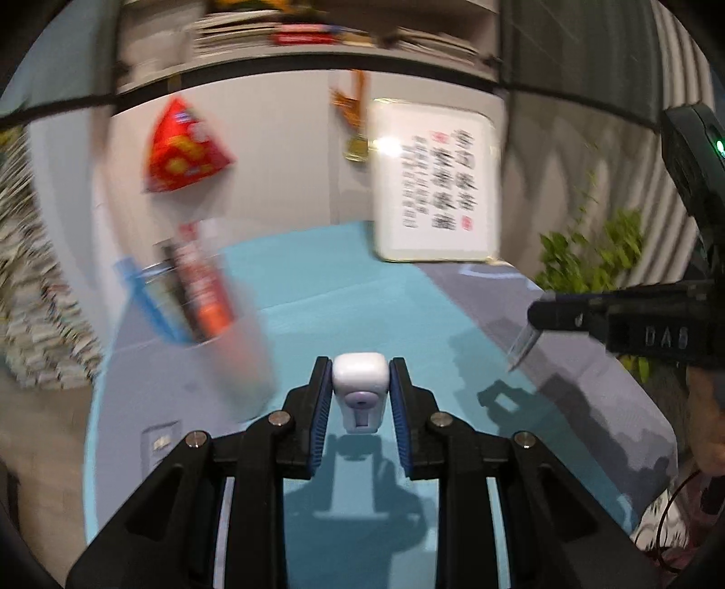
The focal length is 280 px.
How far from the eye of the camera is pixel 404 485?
0.522 feet

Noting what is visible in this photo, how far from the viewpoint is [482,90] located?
600 mm

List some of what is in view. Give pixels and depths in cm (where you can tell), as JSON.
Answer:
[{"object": "teal mat", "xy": [344, 295], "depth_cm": 32.6}, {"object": "clear cup", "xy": [217, 312]}, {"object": "lilac button", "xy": [362, 396], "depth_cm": 11.2}, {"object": "red paper ornament", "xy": [182, 149], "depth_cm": 35.1}, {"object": "white framed calligraphy sheet", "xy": [437, 182], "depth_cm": 36.3}]

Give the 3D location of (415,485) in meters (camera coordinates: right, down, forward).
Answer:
(0.035, 0.132, 0.158)

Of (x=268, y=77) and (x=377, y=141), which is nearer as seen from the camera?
(x=377, y=141)

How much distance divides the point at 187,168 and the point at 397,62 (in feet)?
1.76

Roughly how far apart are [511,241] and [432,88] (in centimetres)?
59.9

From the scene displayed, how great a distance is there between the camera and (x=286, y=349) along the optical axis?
0.26 metres

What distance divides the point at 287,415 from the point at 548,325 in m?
0.14

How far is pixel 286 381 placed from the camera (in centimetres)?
22.8

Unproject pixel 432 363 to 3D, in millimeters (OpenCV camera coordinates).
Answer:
(64, 63, 249)

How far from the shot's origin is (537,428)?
185 mm

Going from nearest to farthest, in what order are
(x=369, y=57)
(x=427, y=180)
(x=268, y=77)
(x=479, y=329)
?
1. (x=479, y=329)
2. (x=427, y=180)
3. (x=268, y=77)
4. (x=369, y=57)

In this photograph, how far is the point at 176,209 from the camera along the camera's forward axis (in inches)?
20.16

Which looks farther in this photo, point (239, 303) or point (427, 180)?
point (427, 180)

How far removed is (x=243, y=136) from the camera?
0.48 meters

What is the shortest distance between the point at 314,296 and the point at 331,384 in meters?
0.22

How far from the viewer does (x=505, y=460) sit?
60 mm
